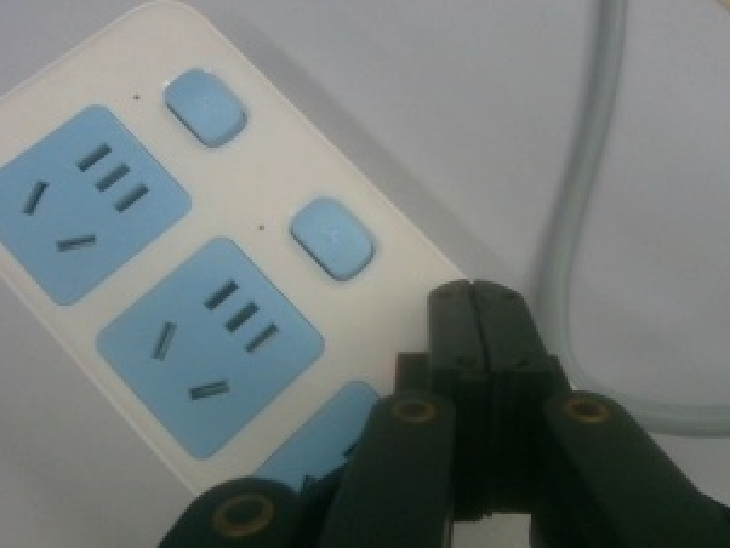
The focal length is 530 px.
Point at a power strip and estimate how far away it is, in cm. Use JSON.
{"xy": [212, 260], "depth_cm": 11.2}
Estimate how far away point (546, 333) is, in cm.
14.3
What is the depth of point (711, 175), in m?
0.162
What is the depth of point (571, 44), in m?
0.166
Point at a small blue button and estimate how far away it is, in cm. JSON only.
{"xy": [204, 103], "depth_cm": 11.9}
